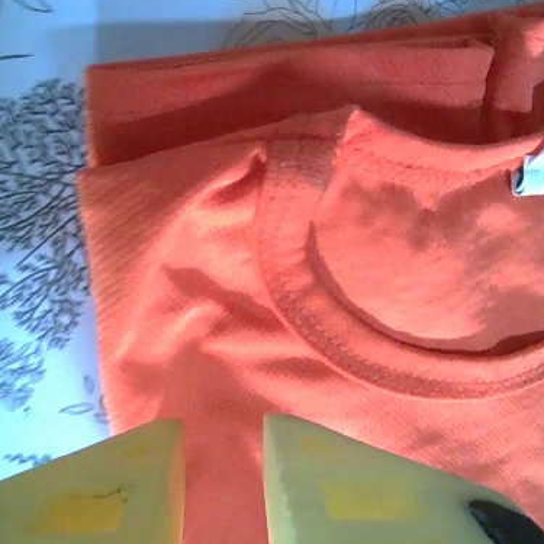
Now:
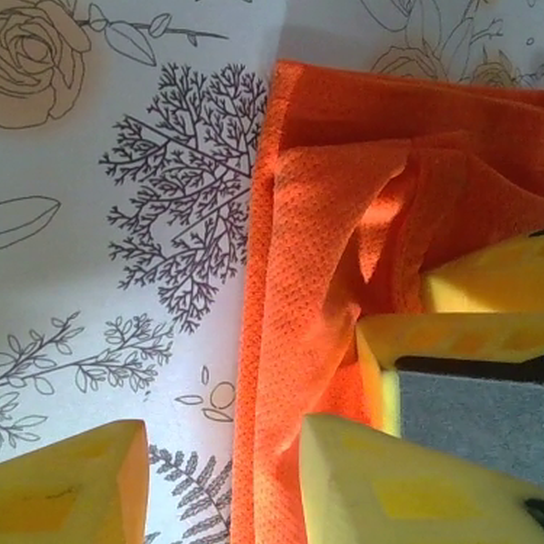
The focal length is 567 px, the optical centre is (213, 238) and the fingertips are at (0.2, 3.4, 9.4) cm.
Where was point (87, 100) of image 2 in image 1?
out of view
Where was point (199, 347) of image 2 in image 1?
[75, 359]
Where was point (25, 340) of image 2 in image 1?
out of view
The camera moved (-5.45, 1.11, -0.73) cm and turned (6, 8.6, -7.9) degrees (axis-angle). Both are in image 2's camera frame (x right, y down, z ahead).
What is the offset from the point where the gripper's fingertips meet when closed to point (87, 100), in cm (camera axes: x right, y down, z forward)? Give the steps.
Match in image 1: out of view, so can't triangulate
Depth by eye ~ 10.9 cm
Right of the camera = (x - centre x) * depth / focal length = (87 - 213) * 10.9 / 567 = -2.4 cm
Down from the camera = (y - centre y) * depth / focal length = (100 - 238) * 10.9 / 567 = -2.7 cm
From the fingertips = (right, down, depth) - fingertips = (-2.4, -2.7, 10.9) - (0.2, 3.4, 9.4) = (-2.6, -6.1, 1.5) cm
Between the fingers? no
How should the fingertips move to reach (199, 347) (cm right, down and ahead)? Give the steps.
Match in image 1: (75, 359)
Lens distortion: small
With the camera's turn undone = (75, 359) rotated by (-6, -8.6, 7.9) degrees = (-46, 403)
Disparity in x = -46 - 199 = -245 px
Pixels from centre = -46 - 213 = -259 px
Depth = (focal length * move right - pixels from centre * move ahead) / disparity = (567 * (-5.45) - (-259) * (-0.73)) / (-245) = (-3090.15 - 189.07) / (-245) = -3279.22 / (-245) = 13.4 cm
Right of the camera = (x - centre x) * depth / focal length = (199 - 213) * 13.4 / 567 = -0.3 cm
Down from the camera = (y - centre y) * depth / focal length = (347 - 238) * 13.4 / 567 = 2.6 cm
From the fingertips = (right, down, depth) - fingertips = (-0.3, 2.6, 13.4) - (0.2, 3.4, 9.4) = (-0.5, -0.8, 4.0) cm
Between the fingers? no
